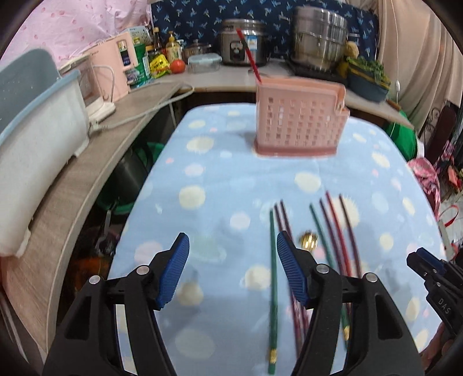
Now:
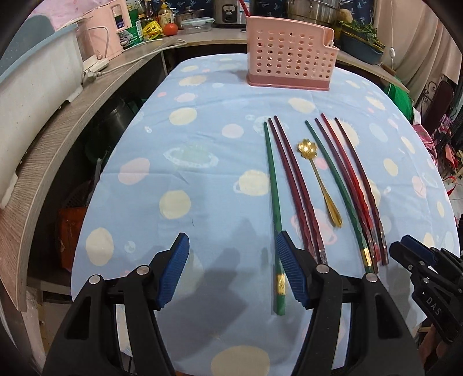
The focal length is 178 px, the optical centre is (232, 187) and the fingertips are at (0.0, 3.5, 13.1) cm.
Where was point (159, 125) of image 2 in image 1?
[169, 205]
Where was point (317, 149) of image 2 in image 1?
[317, 240]
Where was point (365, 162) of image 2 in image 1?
[362, 242]
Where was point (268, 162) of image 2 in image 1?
[272, 255]
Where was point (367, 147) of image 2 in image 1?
[366, 224]
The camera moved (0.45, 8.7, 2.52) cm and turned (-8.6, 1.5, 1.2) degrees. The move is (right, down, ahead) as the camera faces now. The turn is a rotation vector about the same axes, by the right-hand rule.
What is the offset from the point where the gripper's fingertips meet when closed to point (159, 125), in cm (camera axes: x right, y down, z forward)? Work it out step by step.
In image 1: (169, 205)
Lens distortion: too large to triangulate
Estimated depth ≈ 25.2 cm
Right of the camera ≈ -11.4 cm
Down from the camera ≈ -9.8 cm
Offset = (right, down, depth) - fingertips = (-11.4, -9.8, 25.2) - (0.0, 3.5, 13.1) = (-11.4, -13.3, 12.1) cm
Would closing now pinch that exact spot? no
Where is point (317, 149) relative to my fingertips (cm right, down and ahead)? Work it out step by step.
In image 1: (317, 240)
Lens distortion: too large to triangulate
Estimated depth ≈ 21.7 cm
Right of the camera ≈ 11.5 cm
Down from the camera ≈ -5.1 cm
Offset = (right, down, depth) - fingertips = (11.5, -5.1, 21.7) - (0.0, 3.5, 13.1) = (11.5, -8.6, 8.6) cm
Would closing now pinch that exact spot? no
